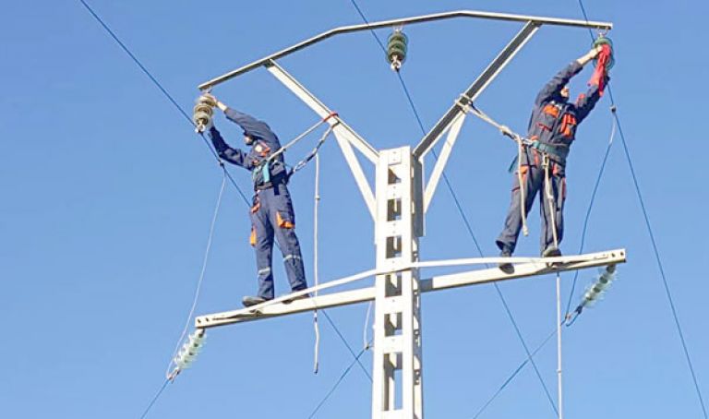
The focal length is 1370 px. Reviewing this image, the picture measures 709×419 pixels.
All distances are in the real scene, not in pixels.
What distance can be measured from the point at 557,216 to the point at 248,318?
2.65 meters

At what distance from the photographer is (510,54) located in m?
11.4

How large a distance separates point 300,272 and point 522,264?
2029mm

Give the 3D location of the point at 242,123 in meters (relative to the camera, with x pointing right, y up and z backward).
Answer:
(-1.02, 0.78, -12.41)

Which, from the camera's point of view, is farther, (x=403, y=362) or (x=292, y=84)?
(x=292, y=84)

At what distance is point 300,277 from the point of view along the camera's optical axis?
37.7 ft

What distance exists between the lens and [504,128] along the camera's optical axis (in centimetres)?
1131

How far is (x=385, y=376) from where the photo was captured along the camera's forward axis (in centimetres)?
1011

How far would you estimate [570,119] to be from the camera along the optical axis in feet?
37.6

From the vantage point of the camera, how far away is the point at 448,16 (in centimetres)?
1157

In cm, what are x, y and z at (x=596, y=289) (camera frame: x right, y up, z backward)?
(190, -62, -1068)

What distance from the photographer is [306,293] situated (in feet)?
35.7

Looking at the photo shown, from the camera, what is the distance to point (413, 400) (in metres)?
9.88

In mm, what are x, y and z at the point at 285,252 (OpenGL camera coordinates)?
(-588, -367, -11680)

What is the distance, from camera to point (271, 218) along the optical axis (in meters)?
11.8

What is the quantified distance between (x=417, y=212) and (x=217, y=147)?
7.59 ft

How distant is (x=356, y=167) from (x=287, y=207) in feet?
2.99

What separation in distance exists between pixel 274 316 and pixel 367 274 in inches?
47.1

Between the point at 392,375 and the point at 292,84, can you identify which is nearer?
the point at 392,375

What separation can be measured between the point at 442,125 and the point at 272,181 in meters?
1.66
